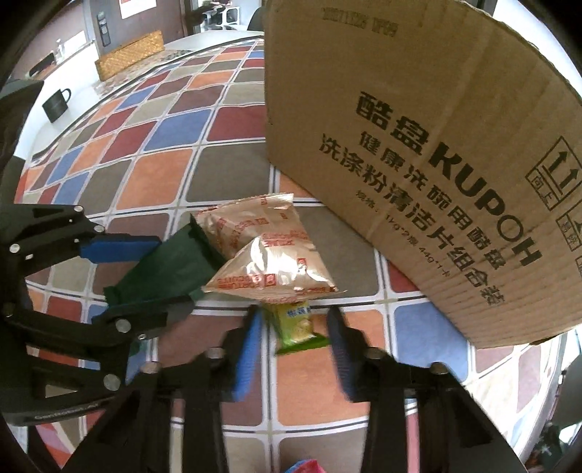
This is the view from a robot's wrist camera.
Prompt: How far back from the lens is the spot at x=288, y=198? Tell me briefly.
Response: In this image, the depth of the spot at x=288, y=198 is roughly 15.1 cm.

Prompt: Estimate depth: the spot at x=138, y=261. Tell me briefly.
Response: Relative to the camera, the spot at x=138, y=261 sits at a depth of 13.4 cm.

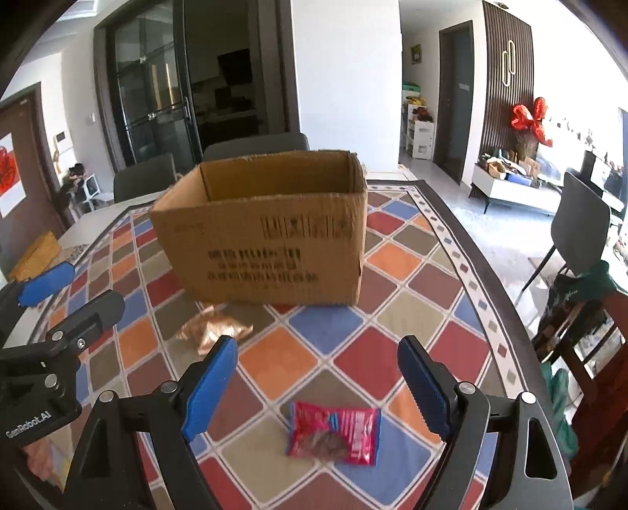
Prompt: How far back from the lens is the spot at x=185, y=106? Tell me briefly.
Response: In this image, the depth of the spot at x=185, y=106 is roughly 116.4 cm.

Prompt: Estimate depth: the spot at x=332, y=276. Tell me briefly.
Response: Relative to the camera, the spot at x=332, y=276 sits at a depth of 25.9 cm.

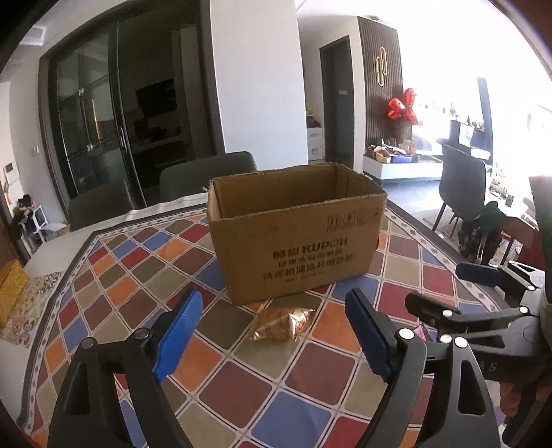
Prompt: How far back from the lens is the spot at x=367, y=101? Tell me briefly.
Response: In this image, the depth of the spot at x=367, y=101 is roughly 201.6 cm.

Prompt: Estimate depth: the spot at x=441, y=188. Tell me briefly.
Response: Relative to the camera, the spot at x=441, y=188 sits at a depth of 113.7 cm.

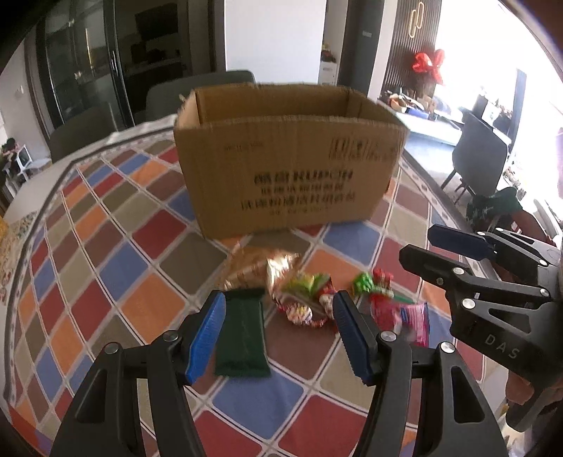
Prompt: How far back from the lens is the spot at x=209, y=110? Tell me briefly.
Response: In this image, the depth of the spot at x=209, y=110 is roughly 25.0 cm.

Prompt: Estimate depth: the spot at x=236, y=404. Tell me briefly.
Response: Relative to the camera, the spot at x=236, y=404 sits at a depth of 15.7 cm.

